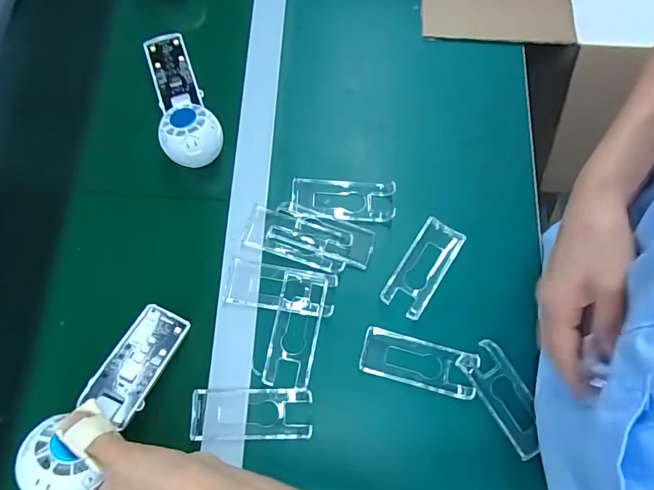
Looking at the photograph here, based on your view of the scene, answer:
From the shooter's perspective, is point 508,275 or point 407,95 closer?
point 508,275

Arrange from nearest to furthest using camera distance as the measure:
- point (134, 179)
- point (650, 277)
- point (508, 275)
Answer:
point (650, 277) → point (508, 275) → point (134, 179)

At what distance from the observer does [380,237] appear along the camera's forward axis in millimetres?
458

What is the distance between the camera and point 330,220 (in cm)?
45.4

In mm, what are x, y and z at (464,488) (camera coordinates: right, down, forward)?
(127, 225, 388)

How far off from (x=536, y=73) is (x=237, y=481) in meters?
0.572

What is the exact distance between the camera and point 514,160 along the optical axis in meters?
0.489

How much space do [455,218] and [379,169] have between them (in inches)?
3.90

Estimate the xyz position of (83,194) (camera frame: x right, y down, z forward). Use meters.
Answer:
(-0.264, -0.054, 0.461)

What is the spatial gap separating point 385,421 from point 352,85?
383 mm

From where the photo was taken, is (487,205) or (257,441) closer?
(257,441)

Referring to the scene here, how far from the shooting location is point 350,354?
41.3 centimetres

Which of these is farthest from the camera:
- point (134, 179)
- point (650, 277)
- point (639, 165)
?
point (134, 179)

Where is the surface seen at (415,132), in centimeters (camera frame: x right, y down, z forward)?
(10.5, -13.3, 51.1)

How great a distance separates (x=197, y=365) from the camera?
0.446m

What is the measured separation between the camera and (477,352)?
0.415 m

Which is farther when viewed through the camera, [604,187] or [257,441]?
[257,441]

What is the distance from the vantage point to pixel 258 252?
43.8 centimetres

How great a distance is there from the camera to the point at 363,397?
0.404 metres

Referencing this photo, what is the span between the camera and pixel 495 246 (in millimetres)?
455

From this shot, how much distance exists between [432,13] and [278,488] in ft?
1.807

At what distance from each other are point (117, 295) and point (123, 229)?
72 millimetres

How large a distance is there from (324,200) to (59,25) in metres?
1.305
